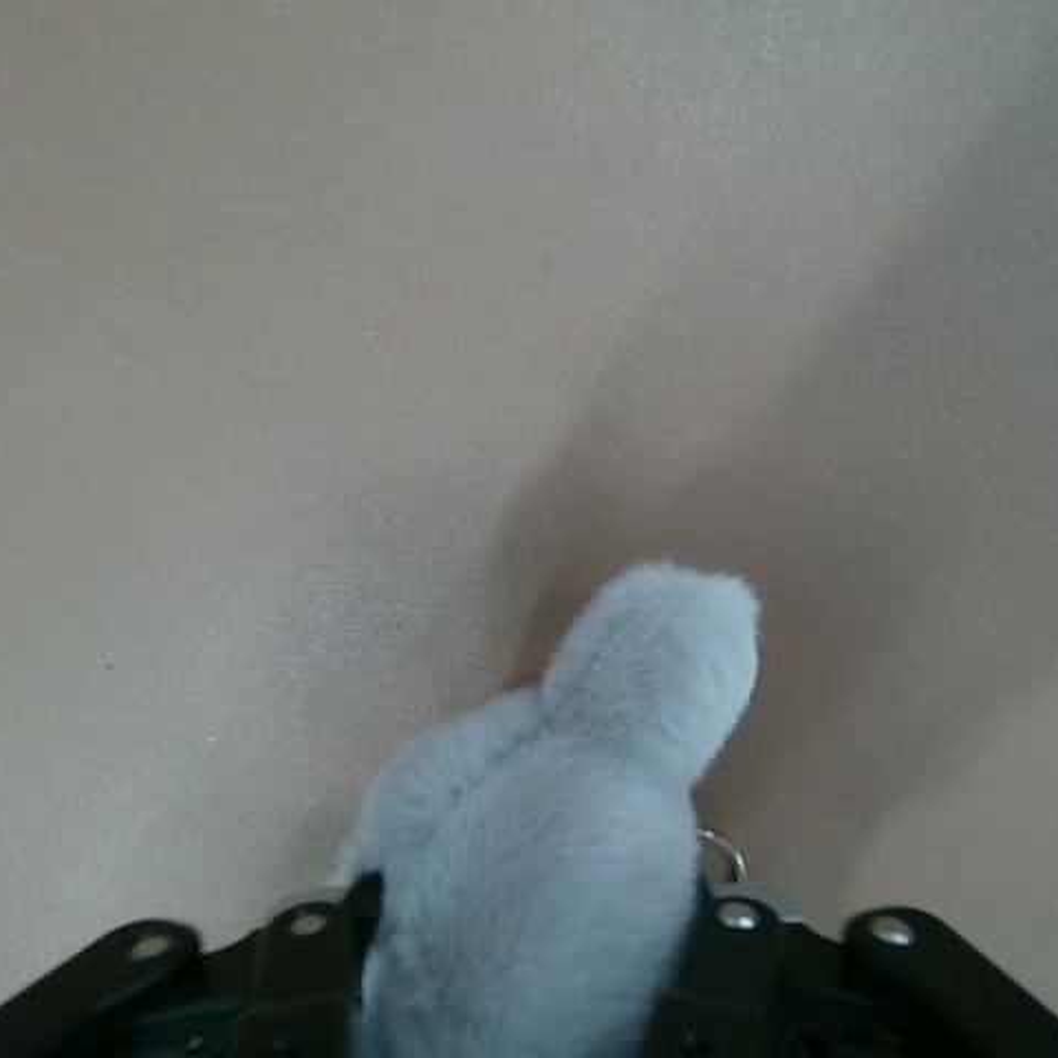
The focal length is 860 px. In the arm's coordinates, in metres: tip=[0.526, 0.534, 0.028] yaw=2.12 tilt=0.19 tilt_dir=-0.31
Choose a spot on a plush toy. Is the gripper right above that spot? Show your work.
Plush toy: pixel (530, 836)
Spot straight below the gripper: (562, 775)
Gap right in the picture ~ 0.007 m (as if seen from straight overhead; perspective puts the point's pixel left of the landing spot)
Gap up in the picture ~ 0.026 m (as if seen from straight overhead; perspective puts the point's pixel below the landing spot)
Picture right, in the arm's axes = (cos(yaw), sin(yaw)) = (cos(2.12), sin(2.12)) = (-0.522, 0.853)
Picture up, in the arm's axes = (-sin(yaw), cos(yaw)) = (-0.853, -0.522)
Move = gap right * picture right + gap up * picture up = 0.007 * (-0.522, 0.853) + 0.026 * (-0.853, -0.522) = (-0.026, -0.008) m
Target = tip + move = (0.526, 0.534) + (-0.026, -0.008) = (0.500, 0.526) m
Distance to move = sqrt((-0.026)**2 + (-0.008)**2) = 0.027 m
Lined up (within 0.02 m)? 0.027 >= 0.02, so no
